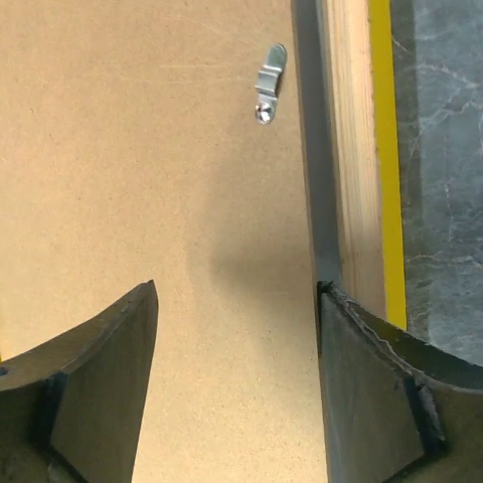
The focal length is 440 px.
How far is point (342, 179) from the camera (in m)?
0.141
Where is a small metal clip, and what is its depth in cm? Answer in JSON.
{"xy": [270, 72], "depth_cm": 15.0}
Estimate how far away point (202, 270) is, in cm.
18.7
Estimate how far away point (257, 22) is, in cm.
15.1
